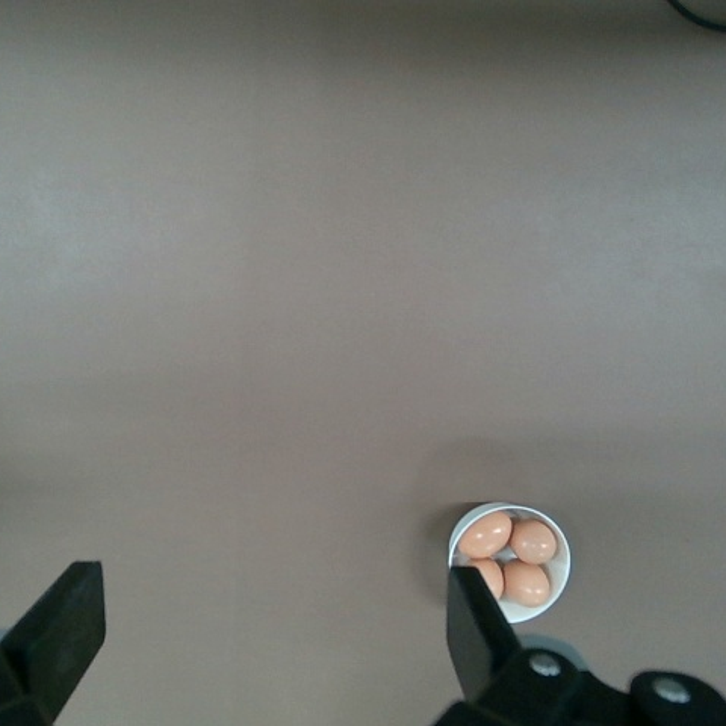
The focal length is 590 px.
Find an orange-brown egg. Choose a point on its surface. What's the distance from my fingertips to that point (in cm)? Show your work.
Where the fingertips would meet: at (281, 578), depth: about 16.4 cm
Orange-brown egg: at (525, 581), depth: about 56.3 cm
Ahead = object depth - fingertip depth = 56.3 - 16.4 = 39.9 cm
Right of the fingertips: about 20.9 cm
Down from the fingertips: about 14.9 cm
Straight-line distance = sqrt(ahead^2 + right^2 + down^2) = sqrt(39.9^2 + 20.9^2 + 14.9^2) = 47.4 cm
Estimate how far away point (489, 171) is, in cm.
56.7
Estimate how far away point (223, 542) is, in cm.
60.2
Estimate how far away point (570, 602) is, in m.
0.61
